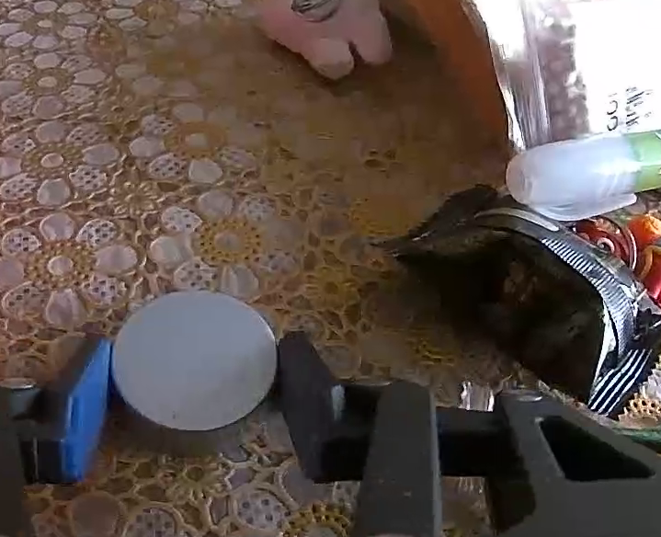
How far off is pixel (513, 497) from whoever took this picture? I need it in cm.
That's 8.2 cm.
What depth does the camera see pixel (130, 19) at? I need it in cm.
The camera is 27.1 cm from pixel (130, 19).
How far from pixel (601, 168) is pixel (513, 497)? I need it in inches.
My estimate is 5.3 in.
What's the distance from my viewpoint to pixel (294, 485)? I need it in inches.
Pixel (294, 485) sits about 6.2 in away.
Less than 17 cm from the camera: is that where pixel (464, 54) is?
Nope.
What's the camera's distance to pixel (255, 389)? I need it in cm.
Maybe 15.0 cm.
